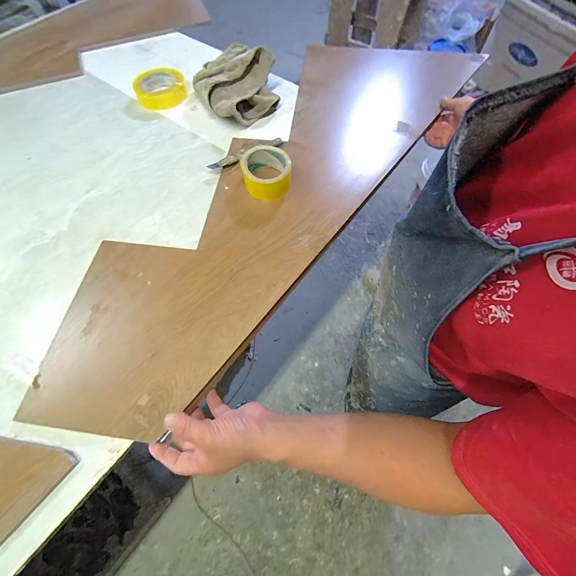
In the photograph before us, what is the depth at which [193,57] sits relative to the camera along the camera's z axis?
2.897 ft

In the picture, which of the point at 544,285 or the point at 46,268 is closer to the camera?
the point at 544,285

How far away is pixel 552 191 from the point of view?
193mm

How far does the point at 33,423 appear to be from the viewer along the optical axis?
358mm

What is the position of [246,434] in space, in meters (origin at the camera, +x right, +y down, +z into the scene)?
(-0.050, 0.175, 0.324)

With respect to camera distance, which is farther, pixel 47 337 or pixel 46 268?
pixel 46 268

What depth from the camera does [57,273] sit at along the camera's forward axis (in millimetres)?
469

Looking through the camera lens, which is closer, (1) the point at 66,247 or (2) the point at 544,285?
(2) the point at 544,285

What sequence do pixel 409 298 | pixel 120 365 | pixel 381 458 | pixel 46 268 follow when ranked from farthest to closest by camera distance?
pixel 46 268, pixel 120 365, pixel 409 298, pixel 381 458

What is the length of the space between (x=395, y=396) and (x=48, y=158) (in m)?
0.879

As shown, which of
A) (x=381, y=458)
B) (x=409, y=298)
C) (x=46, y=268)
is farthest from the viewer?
(x=46, y=268)

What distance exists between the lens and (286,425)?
0.334 m

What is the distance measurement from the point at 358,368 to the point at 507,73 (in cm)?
229.1

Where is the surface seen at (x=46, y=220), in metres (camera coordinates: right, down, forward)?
(-0.463, -0.130, 0.519)

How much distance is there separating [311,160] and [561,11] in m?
2.200

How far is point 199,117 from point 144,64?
0.407m

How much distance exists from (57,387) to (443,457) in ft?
1.611

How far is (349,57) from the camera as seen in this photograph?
0.726m

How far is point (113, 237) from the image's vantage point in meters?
0.496

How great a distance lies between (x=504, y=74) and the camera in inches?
68.59

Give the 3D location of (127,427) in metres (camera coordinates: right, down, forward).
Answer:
(-0.210, 0.183, 0.354)

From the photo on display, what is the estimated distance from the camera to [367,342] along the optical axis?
1.812 feet

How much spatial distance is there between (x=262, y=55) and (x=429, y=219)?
0.616 meters
